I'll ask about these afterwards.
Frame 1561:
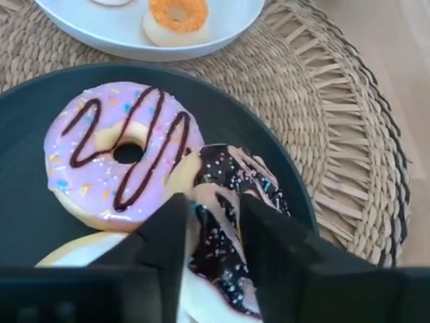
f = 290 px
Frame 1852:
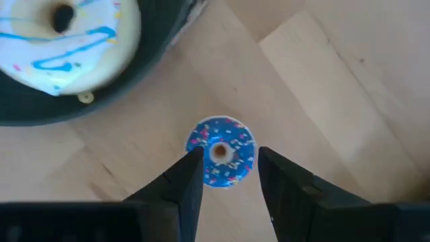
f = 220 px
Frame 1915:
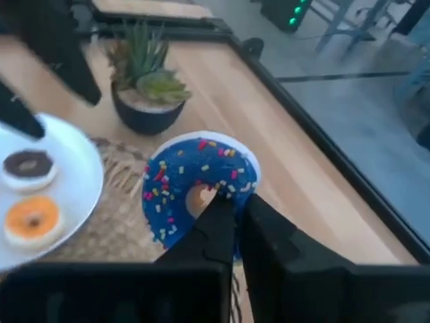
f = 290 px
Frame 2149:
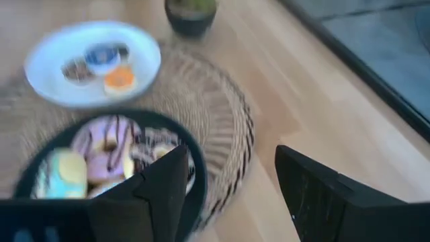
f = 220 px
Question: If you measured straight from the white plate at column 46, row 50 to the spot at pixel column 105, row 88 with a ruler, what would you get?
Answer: 13.4 cm

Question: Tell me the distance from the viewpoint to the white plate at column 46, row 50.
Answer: 35.2 cm

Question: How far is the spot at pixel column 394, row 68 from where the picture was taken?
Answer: 201.6 cm

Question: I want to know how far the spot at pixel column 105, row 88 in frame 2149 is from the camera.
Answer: 32.3 cm

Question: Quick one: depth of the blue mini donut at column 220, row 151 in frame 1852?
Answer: 14.7 cm

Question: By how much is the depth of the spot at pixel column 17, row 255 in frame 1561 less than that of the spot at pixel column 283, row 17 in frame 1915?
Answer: 325.3 cm

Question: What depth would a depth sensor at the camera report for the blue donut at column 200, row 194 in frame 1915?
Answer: 10.4 cm

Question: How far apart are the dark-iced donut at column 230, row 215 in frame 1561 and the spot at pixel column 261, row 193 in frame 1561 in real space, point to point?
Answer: 3.0 cm

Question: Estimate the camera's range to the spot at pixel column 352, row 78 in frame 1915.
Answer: 314.1 cm

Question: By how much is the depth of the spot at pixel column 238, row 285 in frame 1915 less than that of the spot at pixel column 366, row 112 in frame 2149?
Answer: 7.6 cm

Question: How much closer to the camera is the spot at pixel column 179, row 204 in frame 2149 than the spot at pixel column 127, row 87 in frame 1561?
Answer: 7.2 cm

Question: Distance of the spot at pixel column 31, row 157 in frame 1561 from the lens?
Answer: 15.4 cm

